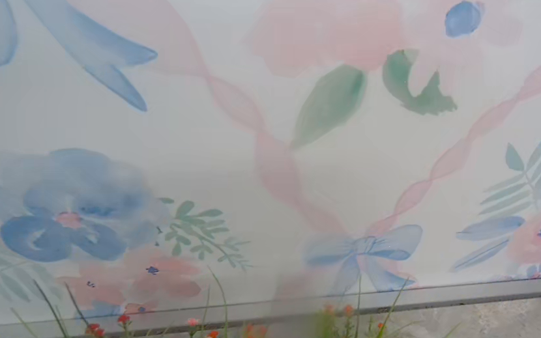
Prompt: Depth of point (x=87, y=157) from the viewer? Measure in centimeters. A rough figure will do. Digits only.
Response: 39

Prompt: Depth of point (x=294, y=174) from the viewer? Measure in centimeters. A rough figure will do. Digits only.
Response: 43

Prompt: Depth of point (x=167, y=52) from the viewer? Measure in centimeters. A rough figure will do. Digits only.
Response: 35

